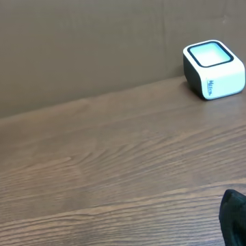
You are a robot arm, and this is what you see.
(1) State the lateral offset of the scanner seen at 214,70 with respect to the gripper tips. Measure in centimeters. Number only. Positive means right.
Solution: +22.7
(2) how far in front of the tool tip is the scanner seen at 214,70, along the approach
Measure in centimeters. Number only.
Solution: 36.7
